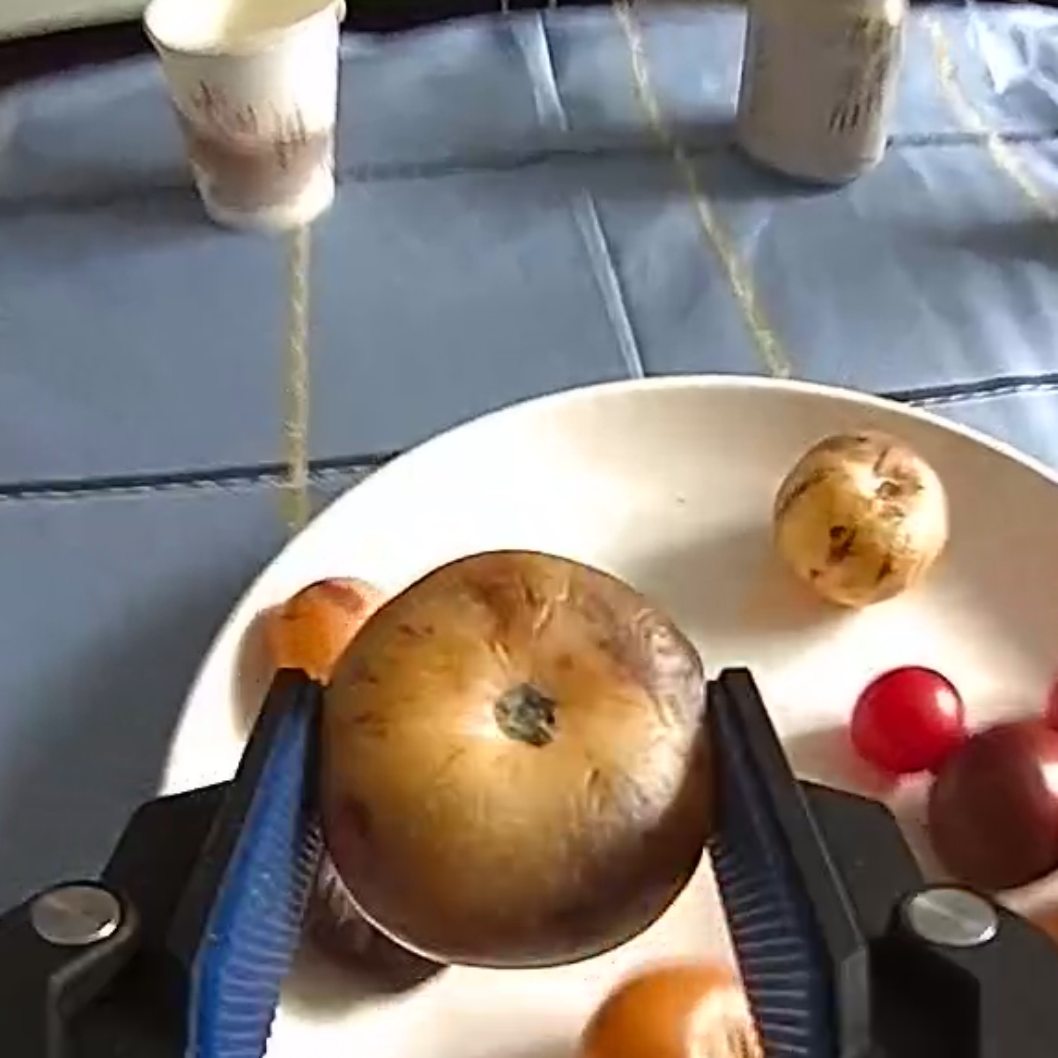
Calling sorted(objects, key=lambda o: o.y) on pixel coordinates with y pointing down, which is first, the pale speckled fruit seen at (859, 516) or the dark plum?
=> the pale speckled fruit
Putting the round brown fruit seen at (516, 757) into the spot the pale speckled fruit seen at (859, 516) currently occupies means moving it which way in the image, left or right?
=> right
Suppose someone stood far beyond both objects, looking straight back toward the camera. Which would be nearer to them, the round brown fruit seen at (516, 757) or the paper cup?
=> the paper cup
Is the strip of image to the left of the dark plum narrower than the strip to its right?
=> no
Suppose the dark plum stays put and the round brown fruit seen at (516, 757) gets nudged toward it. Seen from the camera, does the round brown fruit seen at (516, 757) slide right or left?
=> right
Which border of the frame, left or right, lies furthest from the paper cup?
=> right
